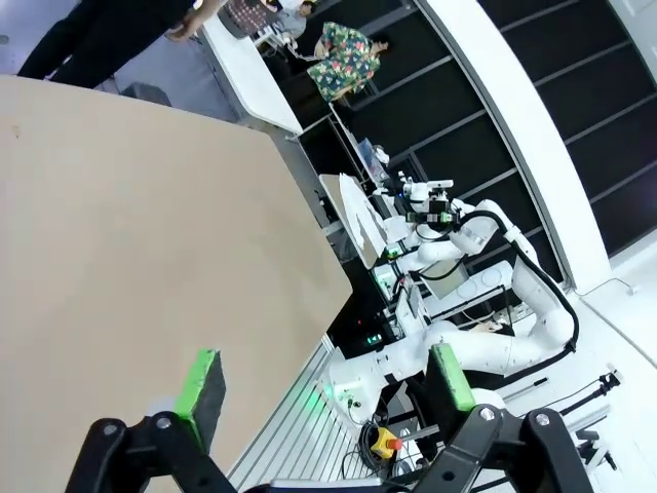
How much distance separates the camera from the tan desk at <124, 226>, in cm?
roughly 44.6cm
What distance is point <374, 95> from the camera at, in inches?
roughly 163.5in
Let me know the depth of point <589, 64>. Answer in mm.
roughly 3195mm
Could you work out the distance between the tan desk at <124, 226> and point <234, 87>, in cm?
roughly 86.0cm
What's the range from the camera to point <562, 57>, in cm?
roughly 328.0cm
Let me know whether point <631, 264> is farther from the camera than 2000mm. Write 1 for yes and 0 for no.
1
